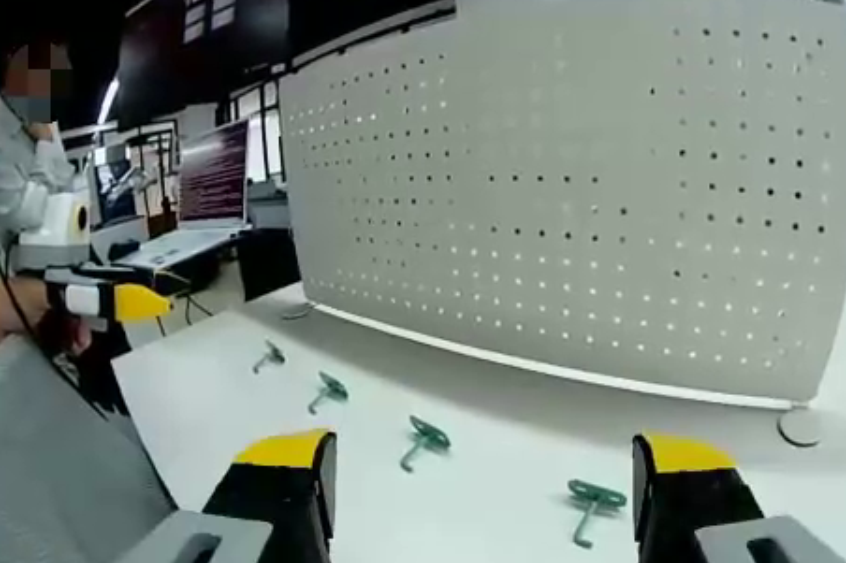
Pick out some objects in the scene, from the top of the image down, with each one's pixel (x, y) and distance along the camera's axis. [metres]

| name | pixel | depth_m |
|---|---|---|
| laptop | [214, 163] | 0.775 |
| green metal hook | [427, 436] | 0.312 |
| green metal hook | [596, 498] | 0.230 |

